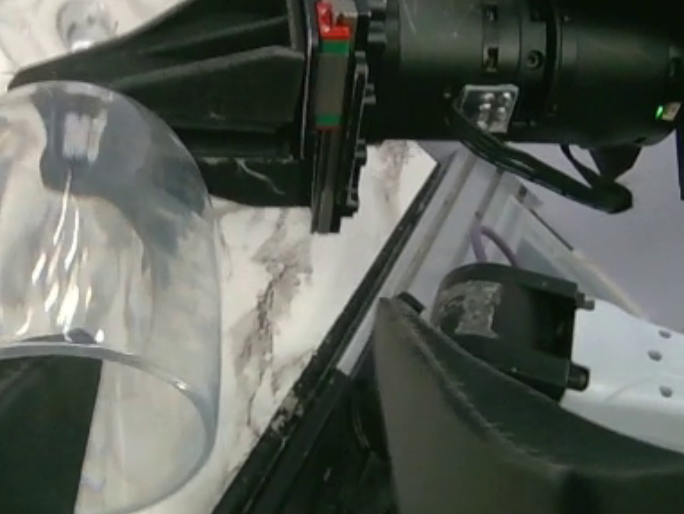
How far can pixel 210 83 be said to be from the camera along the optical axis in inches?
7.29

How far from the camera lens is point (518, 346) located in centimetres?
34.0

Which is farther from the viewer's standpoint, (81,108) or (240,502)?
(240,502)

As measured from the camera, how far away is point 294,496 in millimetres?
393

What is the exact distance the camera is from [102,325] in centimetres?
12.0

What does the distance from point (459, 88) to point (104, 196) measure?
0.12 meters

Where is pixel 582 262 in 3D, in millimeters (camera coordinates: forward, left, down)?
(689, -226, 4)

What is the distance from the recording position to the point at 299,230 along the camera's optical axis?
0.49m

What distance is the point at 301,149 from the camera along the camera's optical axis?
0.665 feet

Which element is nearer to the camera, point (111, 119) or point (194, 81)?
point (111, 119)

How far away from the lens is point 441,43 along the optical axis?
21.0cm

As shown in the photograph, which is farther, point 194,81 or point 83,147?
point 194,81

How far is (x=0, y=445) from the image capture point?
90 mm

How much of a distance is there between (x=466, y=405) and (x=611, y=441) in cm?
1.8

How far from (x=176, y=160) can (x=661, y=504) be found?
0.458 ft

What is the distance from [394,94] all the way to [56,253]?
125mm

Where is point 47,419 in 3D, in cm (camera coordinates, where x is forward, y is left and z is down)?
(10.8, 4.7, 2.6)

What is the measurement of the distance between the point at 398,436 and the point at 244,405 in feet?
0.95

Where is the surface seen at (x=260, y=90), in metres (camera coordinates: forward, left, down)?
(0.188, 0.022, -0.045)

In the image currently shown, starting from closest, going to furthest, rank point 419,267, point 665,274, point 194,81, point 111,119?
1. point 111,119
2. point 194,81
3. point 419,267
4. point 665,274

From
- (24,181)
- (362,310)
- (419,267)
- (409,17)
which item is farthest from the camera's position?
(419,267)

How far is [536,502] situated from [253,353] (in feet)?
1.20

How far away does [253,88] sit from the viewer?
18.7 cm
